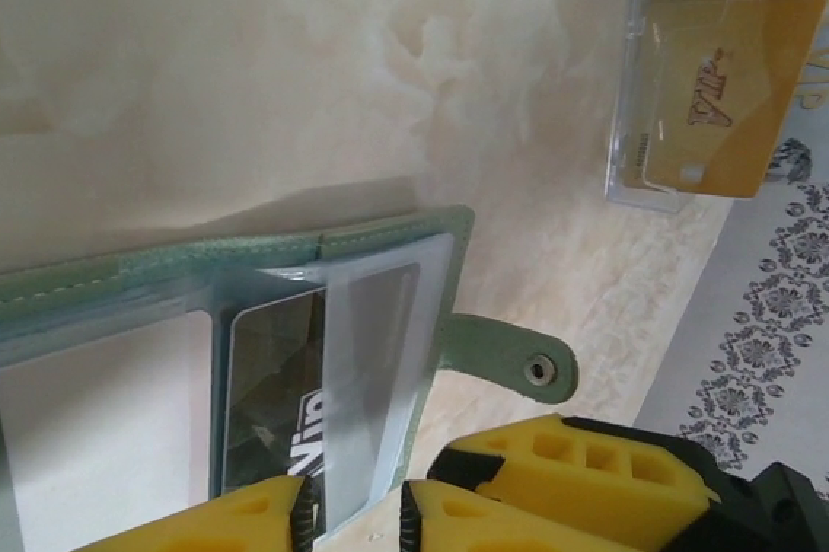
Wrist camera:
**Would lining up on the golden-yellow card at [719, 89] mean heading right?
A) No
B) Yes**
B

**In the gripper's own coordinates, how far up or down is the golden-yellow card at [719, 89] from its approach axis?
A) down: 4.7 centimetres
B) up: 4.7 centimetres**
B

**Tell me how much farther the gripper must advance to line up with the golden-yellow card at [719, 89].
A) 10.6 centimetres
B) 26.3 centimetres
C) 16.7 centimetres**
C

